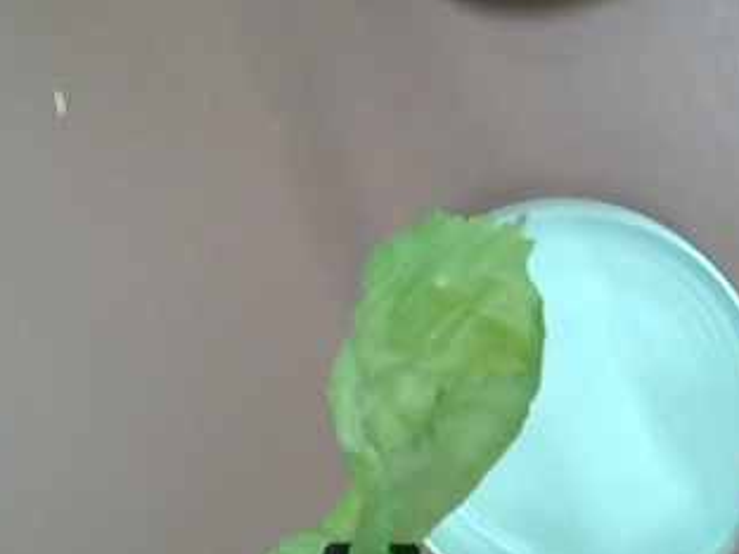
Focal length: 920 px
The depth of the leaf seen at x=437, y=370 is 14.9 cm.
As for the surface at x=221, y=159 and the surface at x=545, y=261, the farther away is the surface at x=221, y=159.
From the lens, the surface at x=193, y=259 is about 55.5 cm away.
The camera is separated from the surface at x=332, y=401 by 16.1 cm.
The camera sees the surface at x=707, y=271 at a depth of 42.0 cm.
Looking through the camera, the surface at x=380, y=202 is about 51.1 cm away.
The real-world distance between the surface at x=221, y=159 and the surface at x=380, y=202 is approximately 10.6 cm.
